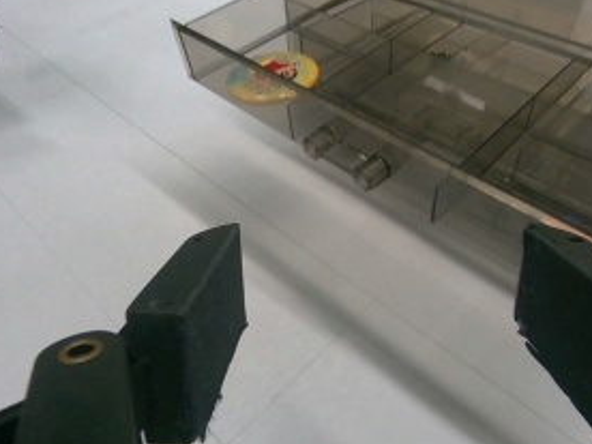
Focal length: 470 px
Q: What distance separates the small two-peg handle @ (372, 172) from the camera in inches? Just the number.
A: 6.3
Q: What's the camera depth reading for point (142, 5) in inches? Just the number.
A: 18.8
Q: Distance to point (39, 26) exceeds distance to the round sticker @ (273, 76) by how much in inches? Just the number.
A: 10.9
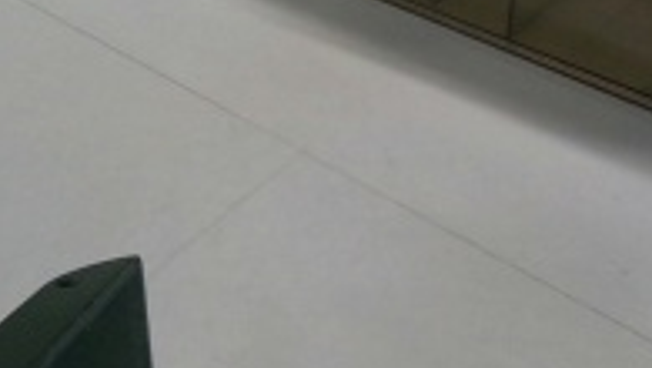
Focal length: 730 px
Q: What distance separates point (252, 192) from the camera in inches? Just the number.
A: 7.9
Q: What's the camera depth reading for point (479, 279) in inches? Just the number.
A: 6.7
Q: Distance to point (379, 58) exceeds distance to point (593, 249) by how much in inches? Just the number.
A: 2.5
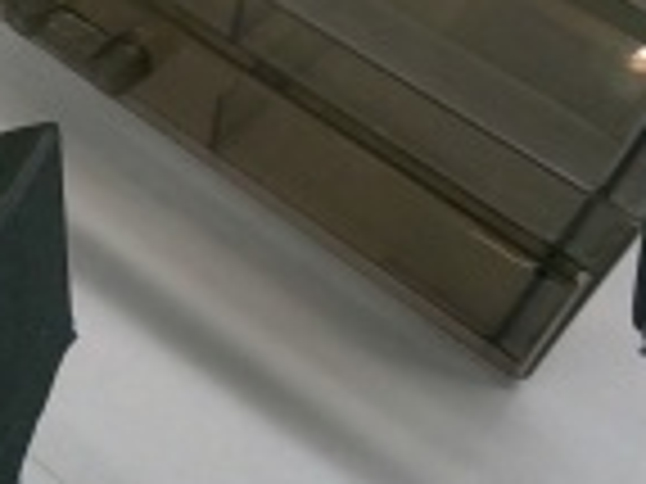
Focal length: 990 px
Q: What distance separates point (182, 300) from the camera in inches? Just the number.
A: 7.9
Q: What's the camera depth reading for point (386, 42) in inches? Just the number.
A: 6.3
Q: Distance to point (124, 214) exceeds distance to point (634, 192) by how much in inches? Just the number.
A: 2.1
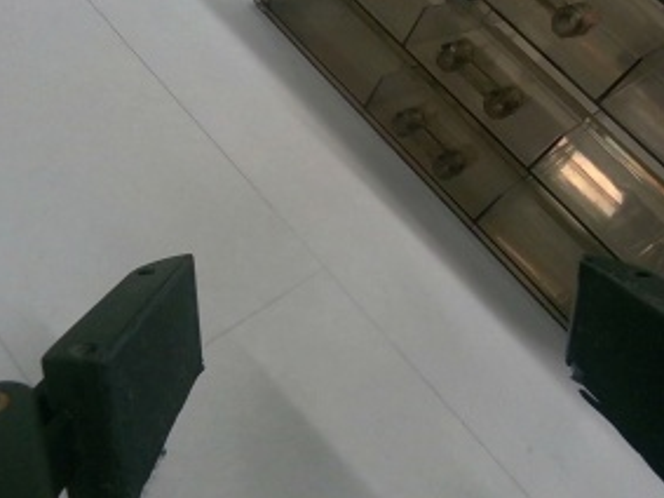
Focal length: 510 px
Q: What distance separates point (29, 156) from the camera in inches? Just the number.
A: 6.3
Q: What's the camera depth reading for point (486, 144) in inches? Just the number.
A: 7.8
